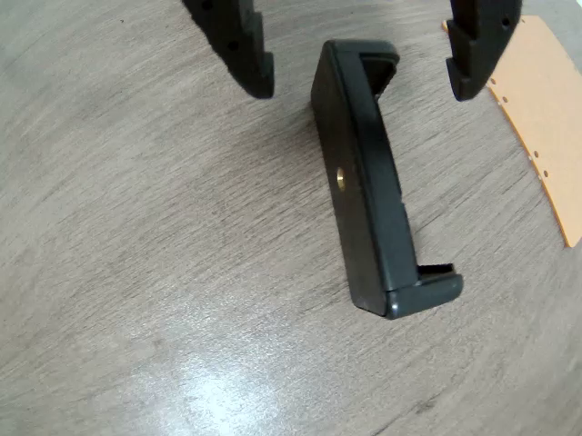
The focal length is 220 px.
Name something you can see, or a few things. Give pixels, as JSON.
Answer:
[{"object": "black block", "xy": [368, 182]}, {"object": "board", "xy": [546, 127]}]

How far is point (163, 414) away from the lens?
15.7cm
